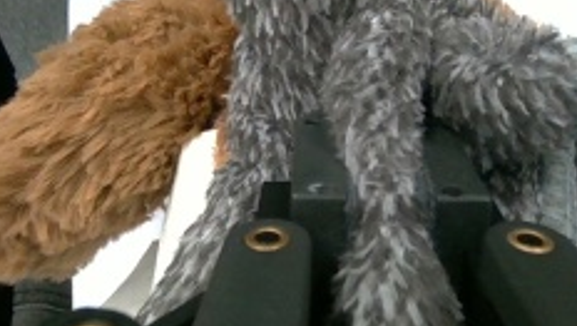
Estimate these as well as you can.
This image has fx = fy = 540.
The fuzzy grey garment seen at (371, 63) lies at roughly 8.9 centimeters from the camera.
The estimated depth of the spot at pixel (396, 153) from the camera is 7.9 centimeters.
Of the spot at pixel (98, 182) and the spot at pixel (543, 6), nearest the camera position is the spot at pixel (98, 182).
